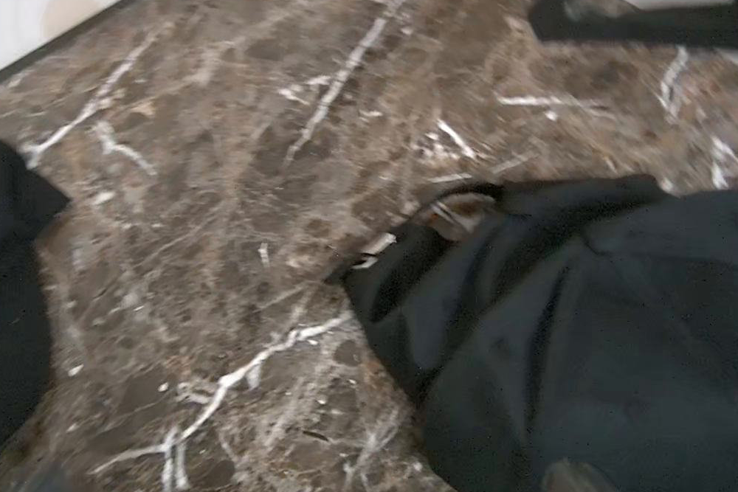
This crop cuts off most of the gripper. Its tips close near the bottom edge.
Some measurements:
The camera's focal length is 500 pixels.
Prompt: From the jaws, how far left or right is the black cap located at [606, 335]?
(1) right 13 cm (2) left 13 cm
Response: (1)

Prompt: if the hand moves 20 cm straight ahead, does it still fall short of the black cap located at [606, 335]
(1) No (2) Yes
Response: (1)

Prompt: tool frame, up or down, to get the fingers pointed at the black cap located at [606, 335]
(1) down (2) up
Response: (1)

